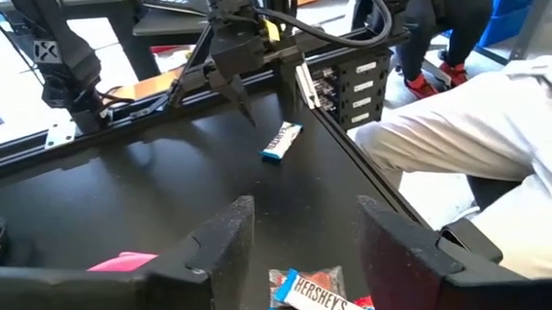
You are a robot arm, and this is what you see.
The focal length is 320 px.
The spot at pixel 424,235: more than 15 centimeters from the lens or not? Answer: No.
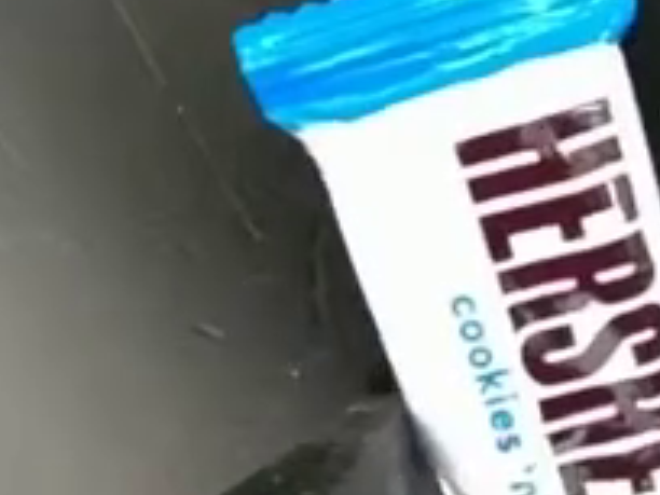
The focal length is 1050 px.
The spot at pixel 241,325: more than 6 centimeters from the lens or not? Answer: Yes.
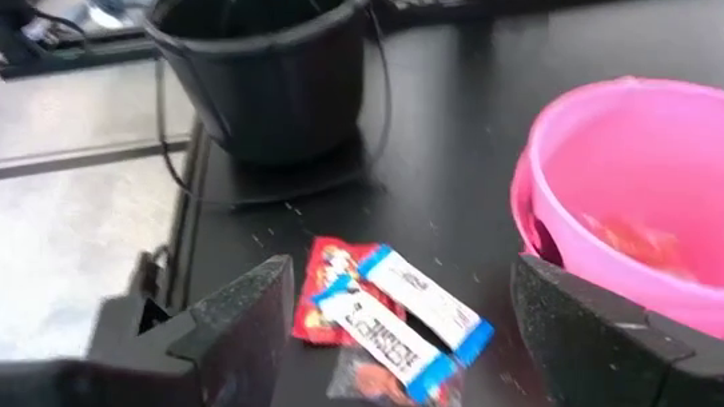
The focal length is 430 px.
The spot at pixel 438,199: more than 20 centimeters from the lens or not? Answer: Yes.
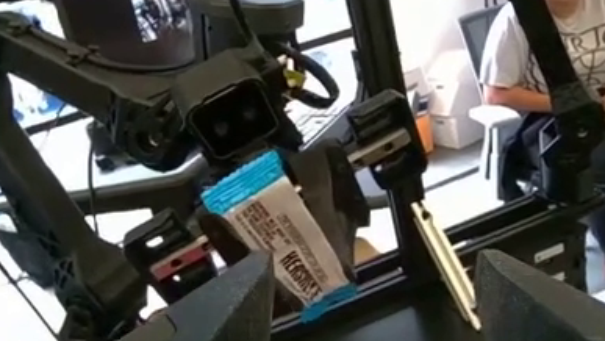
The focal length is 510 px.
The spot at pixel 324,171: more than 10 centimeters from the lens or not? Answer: Yes.
